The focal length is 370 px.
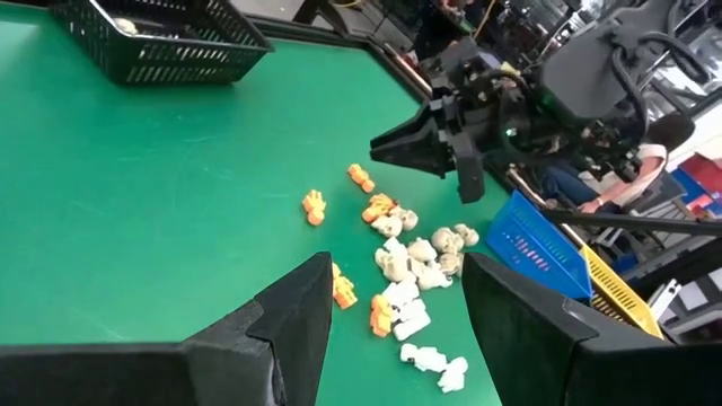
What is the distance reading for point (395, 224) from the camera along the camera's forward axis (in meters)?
0.35

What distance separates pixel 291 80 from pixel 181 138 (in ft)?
0.74

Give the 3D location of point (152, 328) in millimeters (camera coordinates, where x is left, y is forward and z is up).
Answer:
(104, 178, -61)

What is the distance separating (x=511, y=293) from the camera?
7.6 cm

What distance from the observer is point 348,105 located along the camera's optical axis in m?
0.53

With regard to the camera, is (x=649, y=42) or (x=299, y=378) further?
(x=649, y=42)

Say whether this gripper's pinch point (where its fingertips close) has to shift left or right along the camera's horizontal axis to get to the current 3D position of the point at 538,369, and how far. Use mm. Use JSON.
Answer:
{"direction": "right", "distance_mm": 22}

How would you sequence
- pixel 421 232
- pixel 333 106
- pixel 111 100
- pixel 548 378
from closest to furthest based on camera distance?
pixel 548 378
pixel 111 100
pixel 421 232
pixel 333 106

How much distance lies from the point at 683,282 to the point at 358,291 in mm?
585

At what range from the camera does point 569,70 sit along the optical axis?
28.6 centimetres

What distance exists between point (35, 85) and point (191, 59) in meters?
0.10

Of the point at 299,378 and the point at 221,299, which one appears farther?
the point at 221,299

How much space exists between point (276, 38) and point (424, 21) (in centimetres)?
267.0

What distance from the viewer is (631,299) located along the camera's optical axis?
22.96 inches

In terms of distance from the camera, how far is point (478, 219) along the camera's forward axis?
551 millimetres

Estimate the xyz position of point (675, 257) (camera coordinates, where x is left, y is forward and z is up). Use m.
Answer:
(-0.489, 0.567, -0.083)

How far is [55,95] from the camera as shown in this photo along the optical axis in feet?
0.76

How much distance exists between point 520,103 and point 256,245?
26.0 centimetres

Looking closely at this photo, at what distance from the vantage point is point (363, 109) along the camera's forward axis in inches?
21.85

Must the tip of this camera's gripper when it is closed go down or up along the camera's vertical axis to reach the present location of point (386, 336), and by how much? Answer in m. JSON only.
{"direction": "down", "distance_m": 0.079}

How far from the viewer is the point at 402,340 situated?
0.912 ft

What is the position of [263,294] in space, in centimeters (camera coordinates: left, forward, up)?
(2.1, 7.8, -1.9)

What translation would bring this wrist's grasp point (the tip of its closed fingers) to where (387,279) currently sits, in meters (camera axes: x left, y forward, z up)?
(-0.011, 0.207, -0.045)

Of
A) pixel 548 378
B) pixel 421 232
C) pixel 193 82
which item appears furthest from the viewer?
pixel 421 232

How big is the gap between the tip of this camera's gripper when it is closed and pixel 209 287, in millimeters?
146

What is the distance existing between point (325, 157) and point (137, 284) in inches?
9.31
